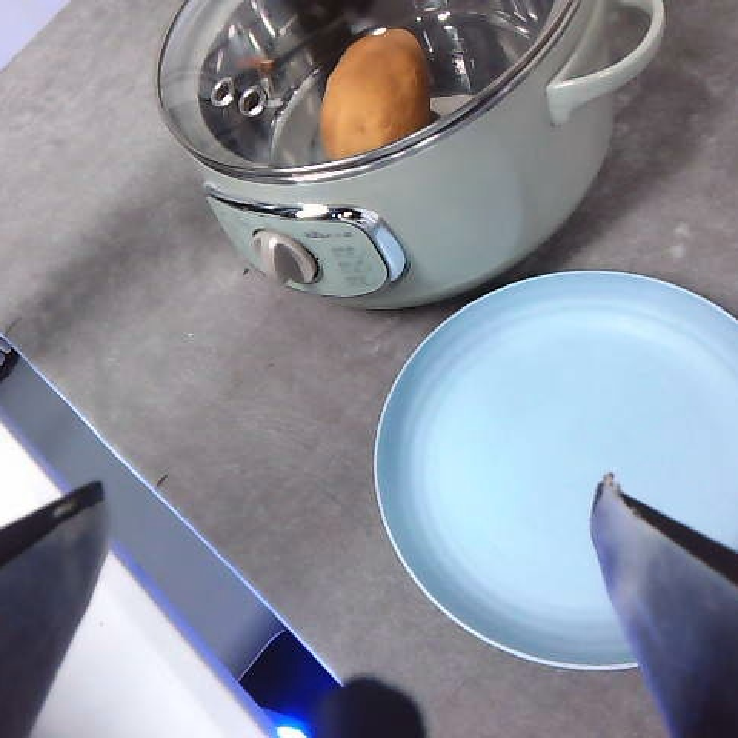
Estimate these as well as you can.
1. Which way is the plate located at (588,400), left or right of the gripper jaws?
Should be right.
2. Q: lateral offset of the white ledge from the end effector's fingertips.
Should be 22.2 cm to the left.
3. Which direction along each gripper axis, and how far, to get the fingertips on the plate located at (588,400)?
Shift 12.3 cm to the right, 7.5 cm down and 21.6 cm forward.
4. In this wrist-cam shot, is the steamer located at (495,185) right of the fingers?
Yes.
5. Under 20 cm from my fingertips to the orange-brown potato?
No.
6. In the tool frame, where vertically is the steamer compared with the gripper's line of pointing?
A correction of 3.3 cm up.
